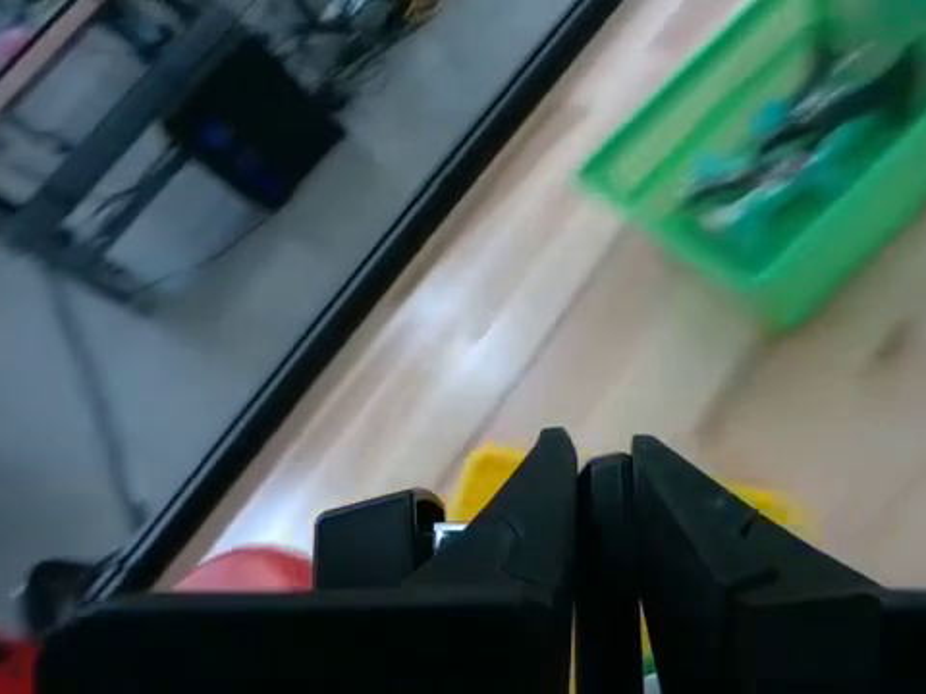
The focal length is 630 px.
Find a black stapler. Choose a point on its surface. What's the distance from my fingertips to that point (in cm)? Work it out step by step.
Where the fingertips would meet: pixel (603, 462), depth ≈ 11.0 cm
Black stapler: pixel (377, 536), depth ≈ 12.0 cm
Ahead = object depth - fingertip depth = 12.0 - 11.0 = 1.0 cm
Right of the fingertips ≈ -4.3 cm
Down from the fingertips ≈ 1.6 cm
Total distance = √(ahead² + right² + down²) = √(1.0² + (-4.3)² + 1.6²) = 4.7 cm
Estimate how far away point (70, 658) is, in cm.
3.6
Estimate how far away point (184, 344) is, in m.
2.17
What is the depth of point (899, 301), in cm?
26.7
